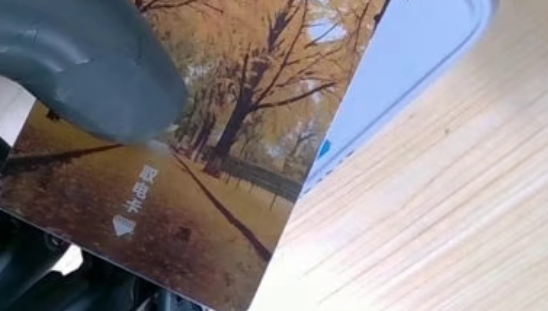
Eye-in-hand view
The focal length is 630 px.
Question: please estimate depth for the card at column 224, row 92
(Unit: metres)
Answer: 0.133 m.

Question: Measure how far the point at column 487, row 300 and the card at column 224, row 92 are from each other. (Unit: metres)
Answer: 0.241 m.

Question: In this picture, how far from the camera is the point at column 196, row 3 (metres)?
Answer: 0.135 m.

